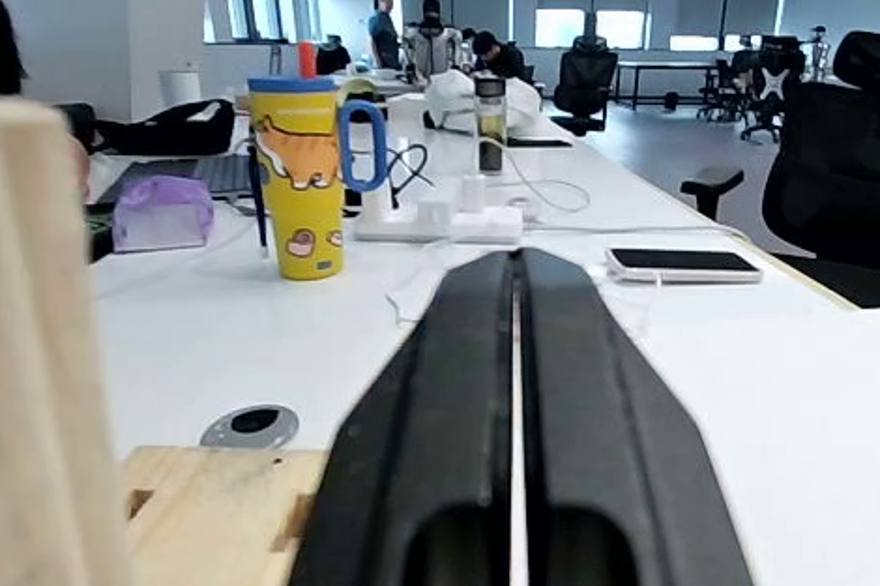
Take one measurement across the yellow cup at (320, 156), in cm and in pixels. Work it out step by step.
Actual size ≈ 20.5 cm
Edges: (315, 80), (328, 276)
Apparent size = √((328 - 315)² + (276 - 80)²) = 196 px
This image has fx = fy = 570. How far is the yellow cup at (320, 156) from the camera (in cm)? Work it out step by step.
Distance = focal length × actual size / apparent size = 570 × 20.5 / 196 = 59.6 cm
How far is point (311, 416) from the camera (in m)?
0.379
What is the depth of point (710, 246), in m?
0.712
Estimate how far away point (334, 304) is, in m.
0.551
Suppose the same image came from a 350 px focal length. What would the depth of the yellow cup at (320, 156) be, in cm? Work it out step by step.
Distance = focal length × actual size / apparent size = 350 × 20.5 / 196 = 36.6 cm
